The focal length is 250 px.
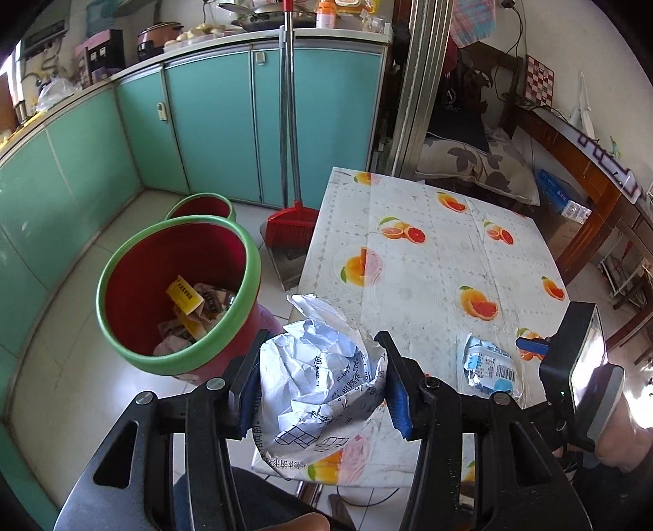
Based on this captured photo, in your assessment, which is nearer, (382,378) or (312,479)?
(382,378)

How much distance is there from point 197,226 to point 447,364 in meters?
0.415

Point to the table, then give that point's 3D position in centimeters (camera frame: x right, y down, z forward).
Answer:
(424, 261), at (15.9, -1.1, 36.7)

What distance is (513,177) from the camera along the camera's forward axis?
0.615m

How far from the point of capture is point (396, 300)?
320mm

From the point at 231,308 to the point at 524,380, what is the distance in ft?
1.317

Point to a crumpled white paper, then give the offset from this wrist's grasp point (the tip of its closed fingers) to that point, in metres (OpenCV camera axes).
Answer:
(318, 375), offset (-0.001, 0.002, -0.048)

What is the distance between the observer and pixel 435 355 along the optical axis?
0.893 feet

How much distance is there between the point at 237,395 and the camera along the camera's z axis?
7.0cm

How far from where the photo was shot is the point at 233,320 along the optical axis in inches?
9.96

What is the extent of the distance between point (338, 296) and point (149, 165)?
1.338 meters

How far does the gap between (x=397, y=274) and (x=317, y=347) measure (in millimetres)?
278

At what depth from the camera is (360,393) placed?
79mm

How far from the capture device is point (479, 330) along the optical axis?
294mm

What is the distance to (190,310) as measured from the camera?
35.2 centimetres

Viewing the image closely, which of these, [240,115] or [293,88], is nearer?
[293,88]

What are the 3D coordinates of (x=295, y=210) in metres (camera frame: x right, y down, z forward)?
(-0.087, -0.192, 0.816)

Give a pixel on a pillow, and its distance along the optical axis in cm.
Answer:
(477, 163), 63.6 cm

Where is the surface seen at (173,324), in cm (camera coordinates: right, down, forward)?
(-28.0, 10.4, 40.7)

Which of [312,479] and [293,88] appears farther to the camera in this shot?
[293,88]
